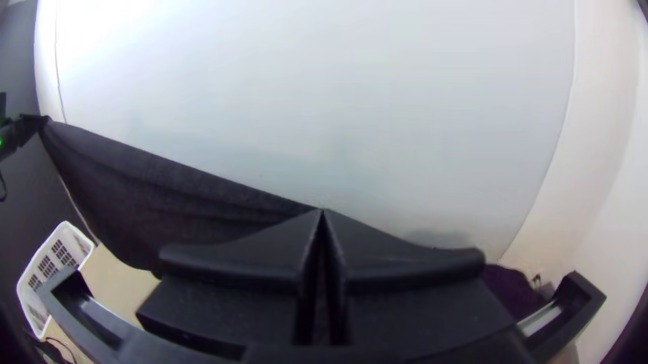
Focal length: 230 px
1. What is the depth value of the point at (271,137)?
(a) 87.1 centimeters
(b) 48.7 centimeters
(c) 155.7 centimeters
(b)
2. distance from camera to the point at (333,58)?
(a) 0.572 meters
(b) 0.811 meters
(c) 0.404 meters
(c)
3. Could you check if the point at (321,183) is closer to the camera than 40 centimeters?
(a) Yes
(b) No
(b)
